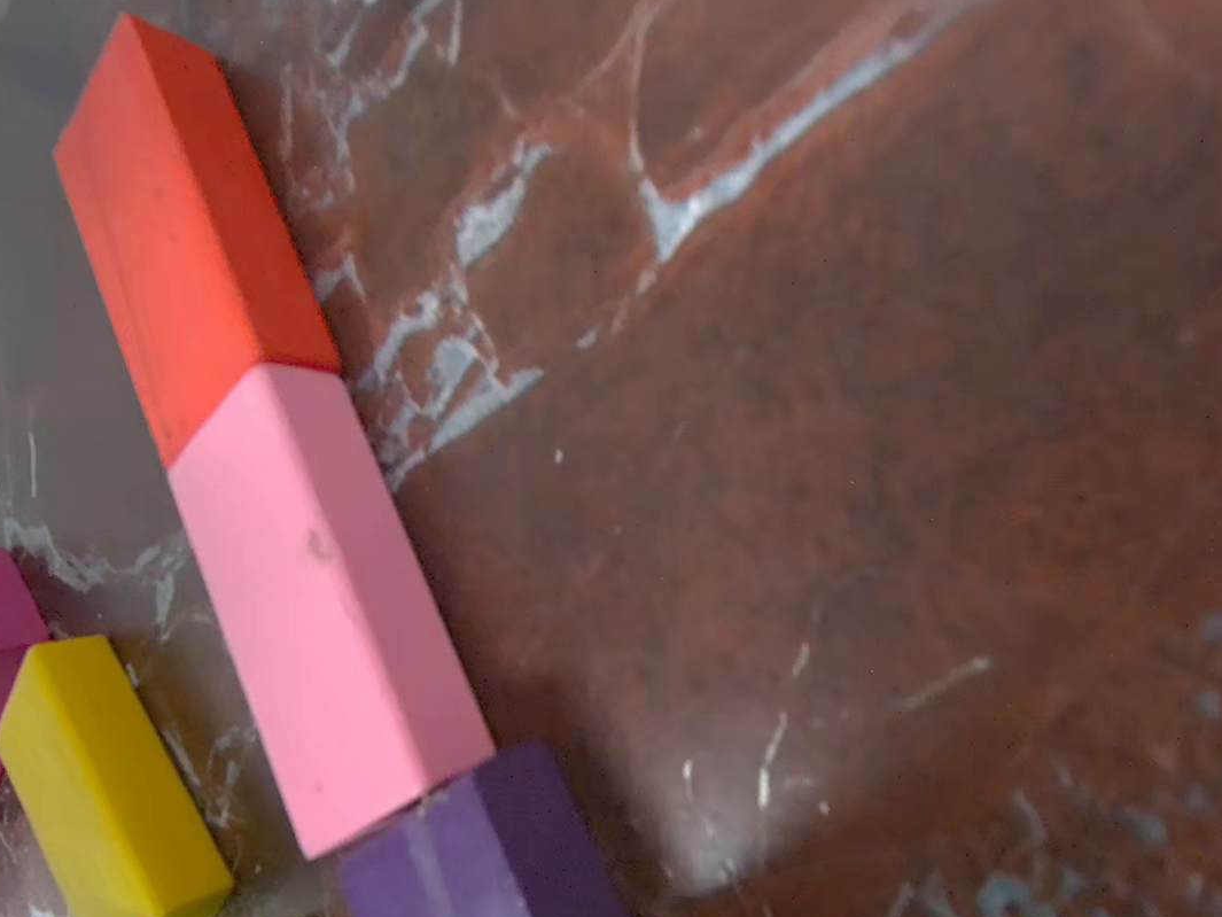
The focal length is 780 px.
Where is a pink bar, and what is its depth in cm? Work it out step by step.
Location: (326, 609)
Endpoints: (231, 391), (402, 807)
Span in pixels = √((402 − 231)² + (807 − 391)²) = 450 px
True span ≈ 5.9 cm
Depth = focal length × true span / span in pixels = 780 × 5.9 / 450 = 10.2 cm
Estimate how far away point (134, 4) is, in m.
0.141
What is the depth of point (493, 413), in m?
0.106
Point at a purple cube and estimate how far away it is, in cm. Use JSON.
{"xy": [479, 887], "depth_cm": 9.4}
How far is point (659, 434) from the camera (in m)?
0.093
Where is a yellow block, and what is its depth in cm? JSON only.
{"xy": [126, 845], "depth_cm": 13.7}
